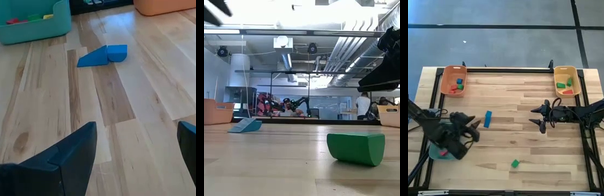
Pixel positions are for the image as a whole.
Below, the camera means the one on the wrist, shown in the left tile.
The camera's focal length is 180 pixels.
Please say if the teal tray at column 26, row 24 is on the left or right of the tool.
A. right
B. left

B. left

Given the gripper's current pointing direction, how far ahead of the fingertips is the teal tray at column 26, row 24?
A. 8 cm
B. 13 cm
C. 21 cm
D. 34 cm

D. 34 cm

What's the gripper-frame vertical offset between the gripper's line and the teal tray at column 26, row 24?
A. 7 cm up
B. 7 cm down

A. 7 cm up

